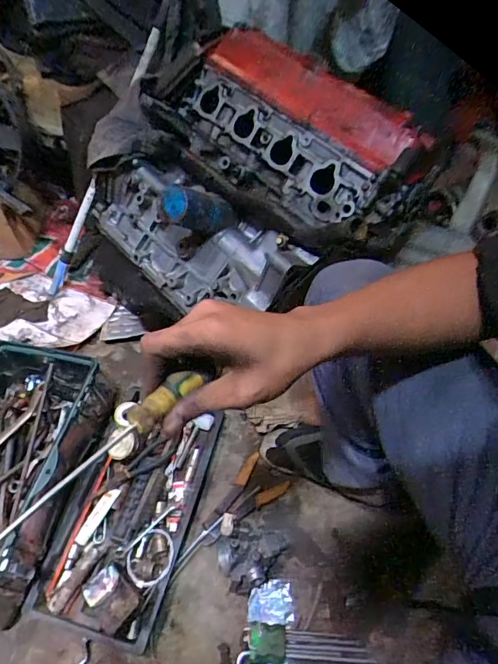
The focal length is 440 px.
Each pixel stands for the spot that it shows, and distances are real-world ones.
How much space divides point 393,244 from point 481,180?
0.935 feet

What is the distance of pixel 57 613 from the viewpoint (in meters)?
0.708

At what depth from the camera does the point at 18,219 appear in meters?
1.162

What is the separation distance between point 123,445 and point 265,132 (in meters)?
0.619

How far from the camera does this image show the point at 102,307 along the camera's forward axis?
1.089 metres

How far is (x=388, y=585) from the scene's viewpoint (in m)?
0.738

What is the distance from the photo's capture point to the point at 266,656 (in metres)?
0.670

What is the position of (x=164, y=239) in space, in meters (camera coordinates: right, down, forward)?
(-0.162, -0.178, 0.841)

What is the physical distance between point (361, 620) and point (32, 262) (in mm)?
1111

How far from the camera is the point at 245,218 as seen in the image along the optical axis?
2.540 ft

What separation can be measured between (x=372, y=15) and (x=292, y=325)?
909 millimetres

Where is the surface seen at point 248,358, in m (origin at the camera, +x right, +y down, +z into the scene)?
(0.000, 0.019, 0.305)

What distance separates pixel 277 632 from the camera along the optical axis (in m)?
0.686

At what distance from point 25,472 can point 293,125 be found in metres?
0.774

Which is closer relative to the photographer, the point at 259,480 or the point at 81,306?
the point at 259,480

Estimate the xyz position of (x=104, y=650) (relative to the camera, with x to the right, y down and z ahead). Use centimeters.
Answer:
(-23.0, 50.8, 69.9)

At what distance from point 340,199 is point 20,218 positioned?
89.1 cm

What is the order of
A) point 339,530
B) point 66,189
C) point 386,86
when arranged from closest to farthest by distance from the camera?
point 386,86 → point 339,530 → point 66,189

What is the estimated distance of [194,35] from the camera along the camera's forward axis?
0.914 metres

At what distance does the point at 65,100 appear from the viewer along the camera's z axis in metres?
1.017

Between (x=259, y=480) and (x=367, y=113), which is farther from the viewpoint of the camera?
(x=259, y=480)

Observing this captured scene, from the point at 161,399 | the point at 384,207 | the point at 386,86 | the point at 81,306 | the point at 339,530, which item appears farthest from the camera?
the point at 81,306

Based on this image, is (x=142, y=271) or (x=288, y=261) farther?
(x=142, y=271)
